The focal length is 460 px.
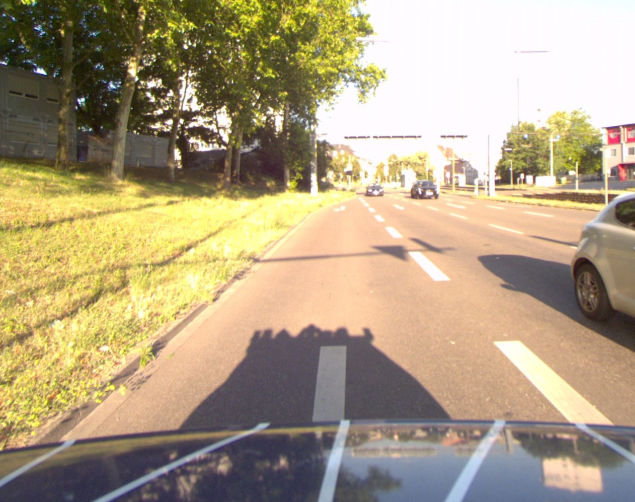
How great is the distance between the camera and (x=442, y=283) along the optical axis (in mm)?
7626

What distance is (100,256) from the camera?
9.26 meters

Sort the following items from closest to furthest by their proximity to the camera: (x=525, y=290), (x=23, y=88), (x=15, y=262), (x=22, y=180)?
(x=525, y=290)
(x=15, y=262)
(x=22, y=180)
(x=23, y=88)

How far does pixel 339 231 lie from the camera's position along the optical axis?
16374 mm

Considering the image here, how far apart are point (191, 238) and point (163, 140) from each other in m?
31.0

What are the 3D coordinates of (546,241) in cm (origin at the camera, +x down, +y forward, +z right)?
(-26, 1187, 611)

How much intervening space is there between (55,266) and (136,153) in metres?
32.9

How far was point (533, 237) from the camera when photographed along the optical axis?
12868 millimetres

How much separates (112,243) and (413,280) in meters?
6.70

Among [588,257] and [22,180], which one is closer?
[588,257]

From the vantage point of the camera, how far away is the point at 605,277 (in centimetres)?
452

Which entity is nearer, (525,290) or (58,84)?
(525,290)

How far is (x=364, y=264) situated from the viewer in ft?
32.0

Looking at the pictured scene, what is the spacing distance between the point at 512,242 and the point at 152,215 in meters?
11.4

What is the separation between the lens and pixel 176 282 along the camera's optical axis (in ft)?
26.9

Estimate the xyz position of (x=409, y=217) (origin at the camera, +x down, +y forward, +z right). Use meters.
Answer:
(-1.56, 20.82, 4.32)

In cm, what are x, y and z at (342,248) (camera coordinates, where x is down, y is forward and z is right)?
(-10, 1213, 69)

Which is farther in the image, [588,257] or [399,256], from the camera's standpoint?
[399,256]

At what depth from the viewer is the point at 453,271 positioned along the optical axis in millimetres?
8577

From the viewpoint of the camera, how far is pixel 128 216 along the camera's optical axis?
1394 centimetres

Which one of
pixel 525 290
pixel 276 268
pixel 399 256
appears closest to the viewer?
pixel 525 290

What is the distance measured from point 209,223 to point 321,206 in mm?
14081

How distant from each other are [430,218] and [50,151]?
83.8 ft
